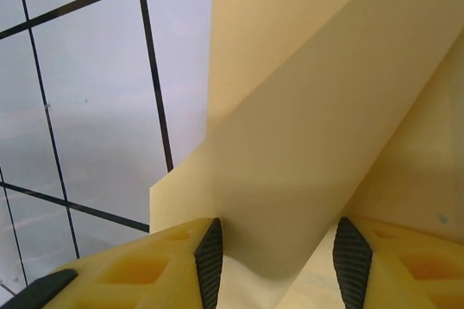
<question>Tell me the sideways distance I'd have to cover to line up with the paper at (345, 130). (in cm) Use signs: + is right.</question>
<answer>1.4</answer>
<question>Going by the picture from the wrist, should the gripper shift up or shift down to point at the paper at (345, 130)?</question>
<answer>up</answer>
